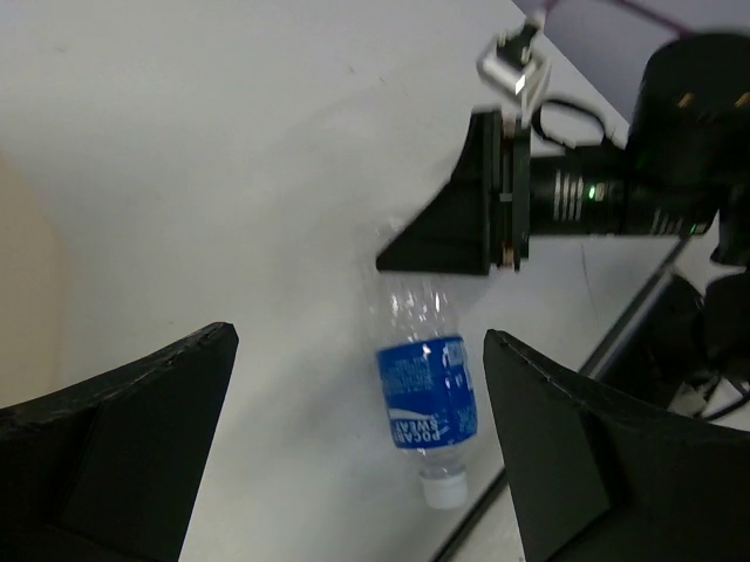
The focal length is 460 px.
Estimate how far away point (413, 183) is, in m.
0.48
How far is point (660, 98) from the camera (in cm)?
22.3
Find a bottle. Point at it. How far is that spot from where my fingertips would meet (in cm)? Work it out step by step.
Where the fingertips would meet: at (356, 336), depth: about 14.9 cm
Bottle: at (425, 377), depth: about 31.1 cm
Ahead = object depth - fingertip depth = 31.1 - 14.9 = 16.2 cm
Right of the fingertips: about 4.0 cm
Down from the fingertips: about 4.6 cm
Straight-line distance = sqrt(ahead^2 + right^2 + down^2) = sqrt(16.2^2 + 4.0^2 + 4.6^2) = 17.3 cm
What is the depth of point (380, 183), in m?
0.47
